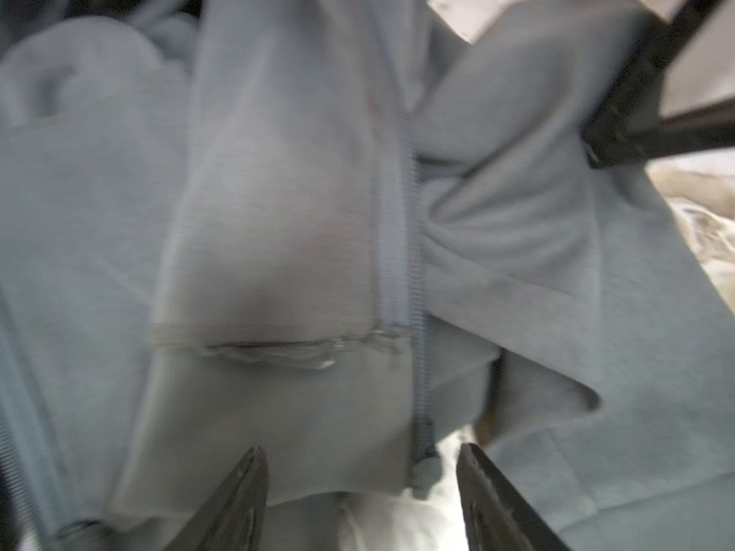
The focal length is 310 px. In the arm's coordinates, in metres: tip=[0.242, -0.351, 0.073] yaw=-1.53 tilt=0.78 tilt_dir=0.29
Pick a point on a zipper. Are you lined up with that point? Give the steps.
Zipper: at (399, 230)
Going straight down, the gripper lands at: (376, 450)
Error right in the picture ~ 0.015 m
Error up in the picture ~ 0.075 m
Picture right, in the arm's axes = (cos(yaw), sin(yaw)) = (cos(-1.53), sin(-1.53)) = (0.041, -0.999)
Picture up, in the arm's axes = (-sin(yaw), cos(yaw)) = (0.999, 0.041)
Move = error right * picture right + error up * picture up = 0.015 * (0.041, -0.999) + 0.075 * (0.999, 0.041) = (0.076, -0.012) m
Target = tip + move = (0.242, -0.351) + (0.076, -0.012) = (0.318, -0.363) m
Distance to move = sqrt(0.076**2 + (-0.012)**2) = 0.077 m
Lined up (within 0.02 m)? 0.077 >= 0.02, so no
